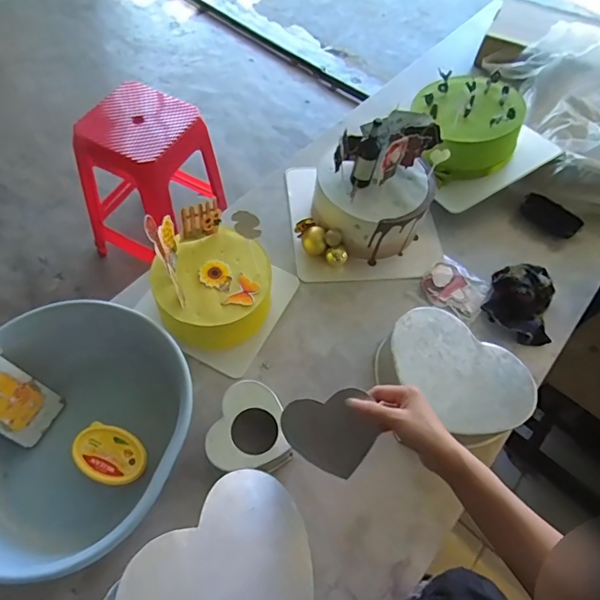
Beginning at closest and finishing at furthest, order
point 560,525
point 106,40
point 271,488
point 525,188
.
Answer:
point 271,488
point 525,188
point 560,525
point 106,40

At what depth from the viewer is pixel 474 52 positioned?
1077 mm

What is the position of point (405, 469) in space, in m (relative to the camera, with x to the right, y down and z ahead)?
(0.141, 0.228, 0.608)

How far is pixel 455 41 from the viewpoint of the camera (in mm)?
1126

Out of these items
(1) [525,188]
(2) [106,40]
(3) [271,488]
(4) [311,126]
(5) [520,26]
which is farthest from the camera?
(2) [106,40]

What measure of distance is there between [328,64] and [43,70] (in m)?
1.298

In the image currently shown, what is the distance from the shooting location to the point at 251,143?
1.846m

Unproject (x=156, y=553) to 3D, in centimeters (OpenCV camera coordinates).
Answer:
(-12.0, 21.3, 36.7)

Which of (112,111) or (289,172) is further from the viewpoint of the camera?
(112,111)

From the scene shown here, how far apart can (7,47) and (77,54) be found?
0.374 metres

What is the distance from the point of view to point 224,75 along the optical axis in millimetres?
2101

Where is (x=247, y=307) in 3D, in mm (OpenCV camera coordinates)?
(-76, 12, 645)

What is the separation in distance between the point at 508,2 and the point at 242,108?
3.737 feet

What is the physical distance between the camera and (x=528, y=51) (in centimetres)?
104.4

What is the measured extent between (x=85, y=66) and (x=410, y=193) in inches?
76.92

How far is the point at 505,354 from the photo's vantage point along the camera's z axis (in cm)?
64.1

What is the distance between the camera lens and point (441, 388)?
0.604 metres

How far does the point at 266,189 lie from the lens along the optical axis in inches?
33.02

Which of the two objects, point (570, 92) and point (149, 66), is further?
point (149, 66)

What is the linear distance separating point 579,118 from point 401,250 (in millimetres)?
454

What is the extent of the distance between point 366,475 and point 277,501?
7.89 inches

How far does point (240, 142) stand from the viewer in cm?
184.5

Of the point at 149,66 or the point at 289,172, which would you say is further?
the point at 149,66
